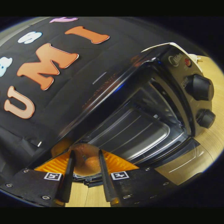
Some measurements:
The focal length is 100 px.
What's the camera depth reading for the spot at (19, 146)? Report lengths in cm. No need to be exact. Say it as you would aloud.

Sixty centimetres

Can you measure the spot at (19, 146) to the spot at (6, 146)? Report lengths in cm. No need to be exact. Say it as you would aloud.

Fifteen centimetres

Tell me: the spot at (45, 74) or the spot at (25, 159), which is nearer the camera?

The spot at (45, 74)

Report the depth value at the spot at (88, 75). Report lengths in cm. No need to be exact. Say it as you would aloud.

Fifty-four centimetres

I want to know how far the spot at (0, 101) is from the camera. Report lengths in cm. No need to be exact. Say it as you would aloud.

Forty-three centimetres

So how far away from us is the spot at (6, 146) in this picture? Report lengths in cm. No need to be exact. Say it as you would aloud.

Forty-eight centimetres

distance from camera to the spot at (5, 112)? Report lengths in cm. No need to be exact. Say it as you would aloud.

Forty-nine centimetres

